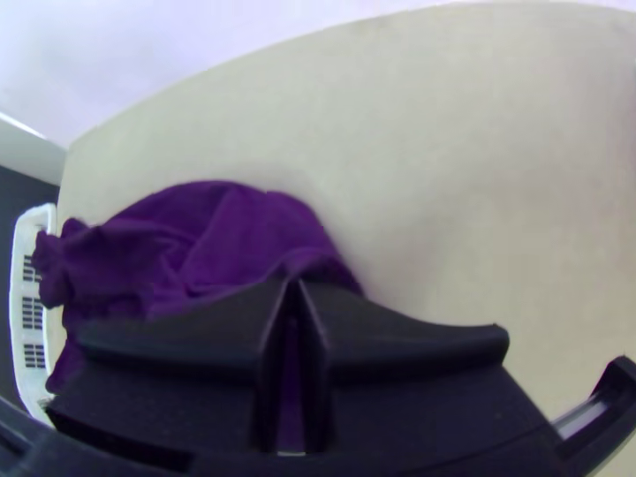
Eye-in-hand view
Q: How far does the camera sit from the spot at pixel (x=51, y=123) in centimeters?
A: 53.9 cm.
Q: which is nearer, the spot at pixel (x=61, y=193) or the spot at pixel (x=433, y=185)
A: The spot at pixel (x=433, y=185).
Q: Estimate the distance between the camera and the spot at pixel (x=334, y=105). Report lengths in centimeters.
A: 24.3 cm.
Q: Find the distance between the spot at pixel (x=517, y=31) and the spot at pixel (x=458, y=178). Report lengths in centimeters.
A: 17.1 cm.
